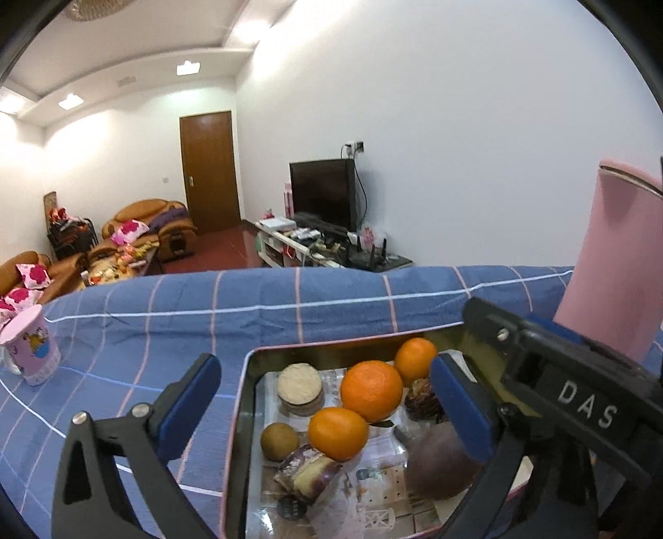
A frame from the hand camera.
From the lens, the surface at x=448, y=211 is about 105.2cm away.
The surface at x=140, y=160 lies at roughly 283.9cm from the camera.
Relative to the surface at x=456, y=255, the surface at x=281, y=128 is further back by 114.2cm.
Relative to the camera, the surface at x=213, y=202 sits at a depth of 379.7cm.
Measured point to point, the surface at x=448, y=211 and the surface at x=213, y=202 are 379.6cm apart.
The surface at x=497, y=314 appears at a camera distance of 9.7cm.
